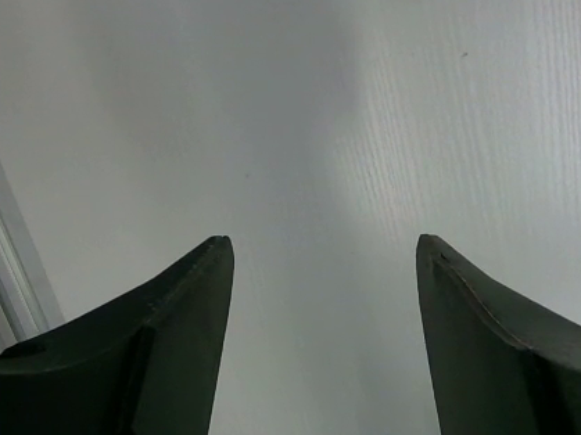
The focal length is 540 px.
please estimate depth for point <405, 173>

30.6 centimetres

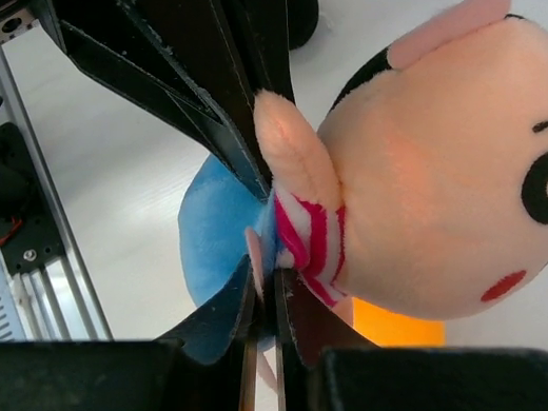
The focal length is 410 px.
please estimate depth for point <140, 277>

47.9 centimetres

